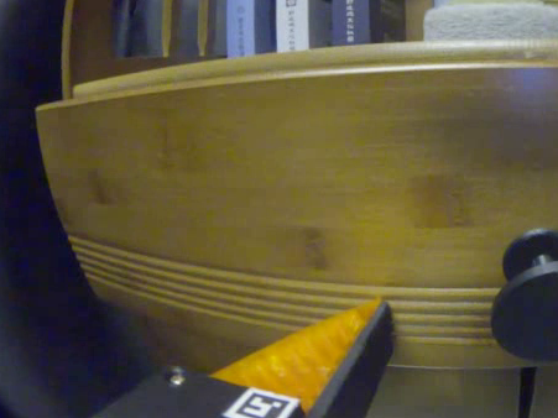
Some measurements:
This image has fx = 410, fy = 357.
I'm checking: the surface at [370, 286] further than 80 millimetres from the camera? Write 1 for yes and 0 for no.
1
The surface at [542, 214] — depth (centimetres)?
The camera is 11.6 centimetres from the surface at [542, 214].
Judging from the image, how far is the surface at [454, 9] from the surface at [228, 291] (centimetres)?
Around 19.0 centimetres, point to point.
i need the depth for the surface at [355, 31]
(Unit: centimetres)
Approximately 31.5 centimetres.
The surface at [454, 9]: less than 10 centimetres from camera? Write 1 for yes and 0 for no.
0
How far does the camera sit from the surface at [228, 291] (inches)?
It's roughly 7.6 inches from the lens.
